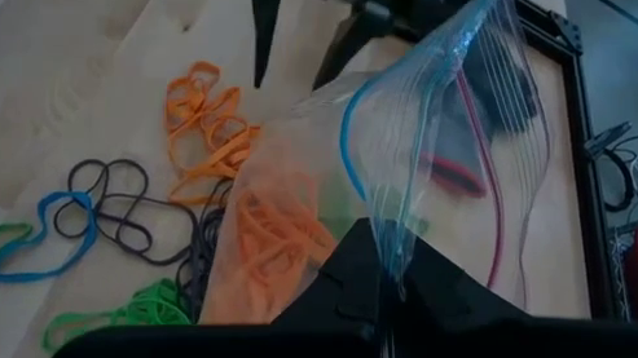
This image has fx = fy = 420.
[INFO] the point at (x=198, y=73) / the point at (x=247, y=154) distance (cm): 9
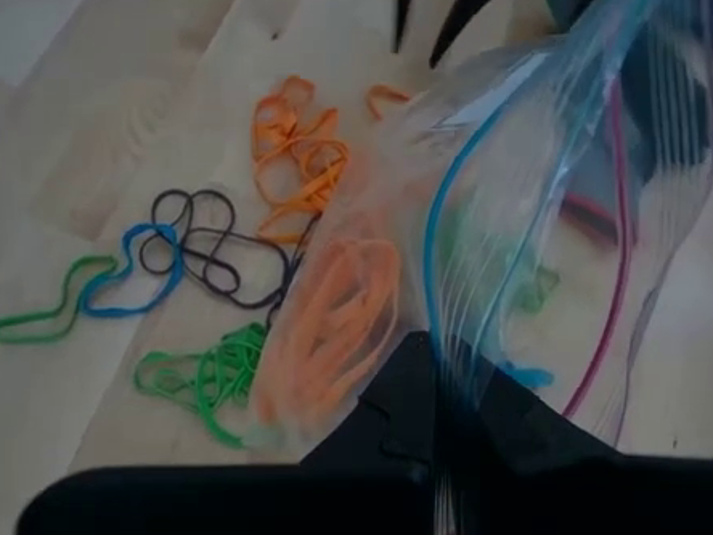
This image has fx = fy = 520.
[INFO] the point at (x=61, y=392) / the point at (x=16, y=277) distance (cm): 7
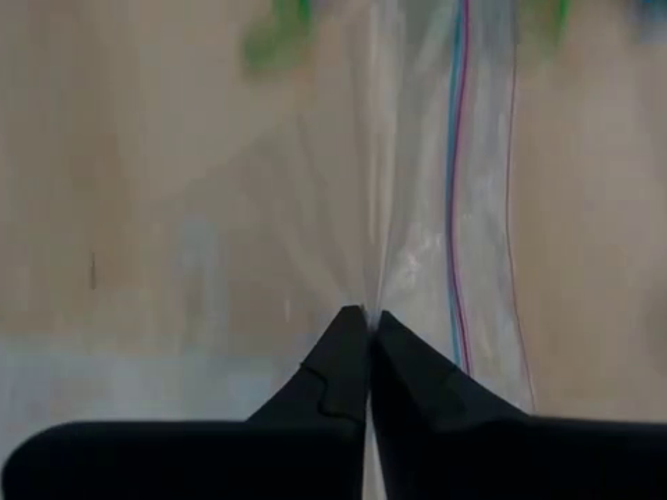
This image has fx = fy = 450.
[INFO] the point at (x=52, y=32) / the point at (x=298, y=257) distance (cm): 15
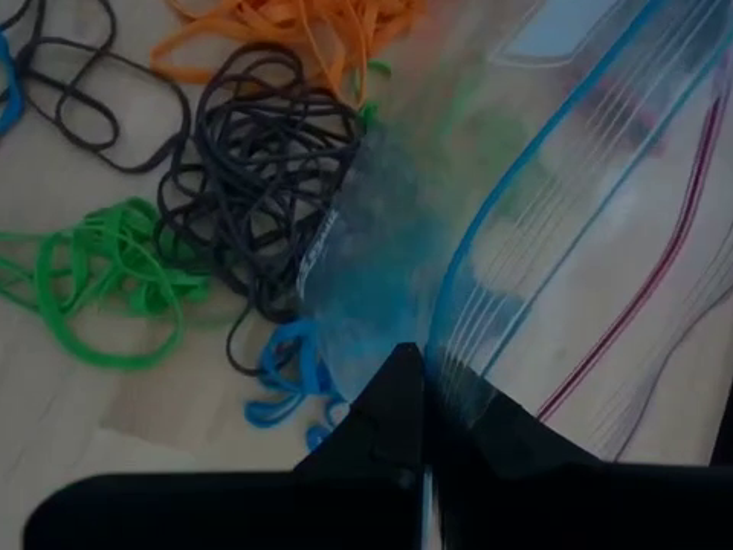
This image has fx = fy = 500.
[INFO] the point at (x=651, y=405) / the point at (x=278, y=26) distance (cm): 33
